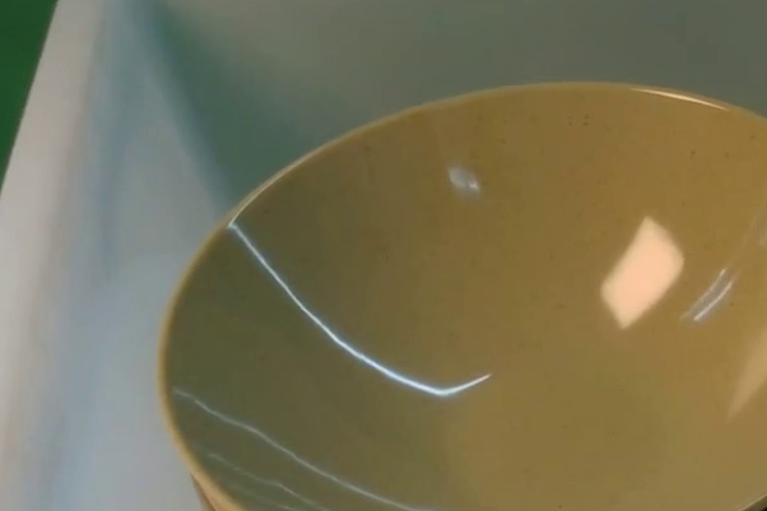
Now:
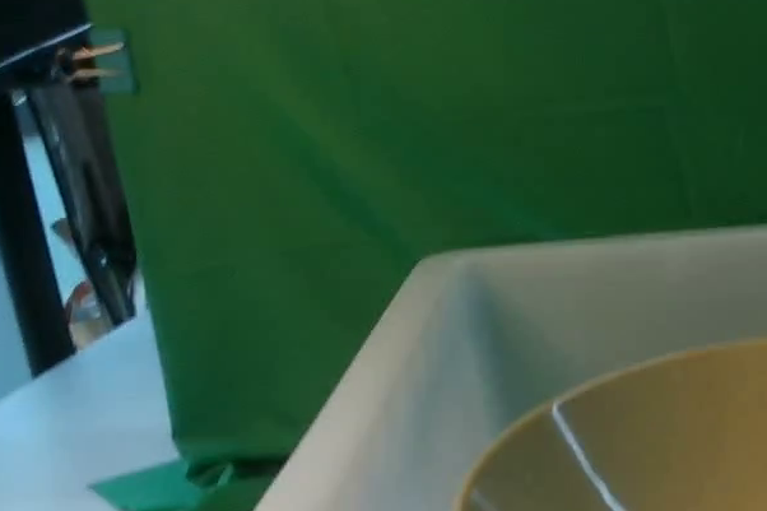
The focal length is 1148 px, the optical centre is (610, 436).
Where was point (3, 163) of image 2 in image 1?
out of view
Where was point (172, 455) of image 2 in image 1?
out of view
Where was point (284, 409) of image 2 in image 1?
out of view
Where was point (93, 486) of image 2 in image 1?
out of view
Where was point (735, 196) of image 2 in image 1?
out of view
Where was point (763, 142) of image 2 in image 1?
out of view
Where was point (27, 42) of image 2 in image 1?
out of view
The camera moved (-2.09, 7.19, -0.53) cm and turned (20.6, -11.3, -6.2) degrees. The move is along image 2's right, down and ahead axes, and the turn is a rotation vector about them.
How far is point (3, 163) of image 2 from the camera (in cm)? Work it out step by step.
Match in image 1: out of view, so can't triangulate
Depth ≈ 129.9 cm
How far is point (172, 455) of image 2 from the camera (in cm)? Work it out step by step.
Match in image 1: out of view, so can't triangulate
Depth ≈ 79.9 cm
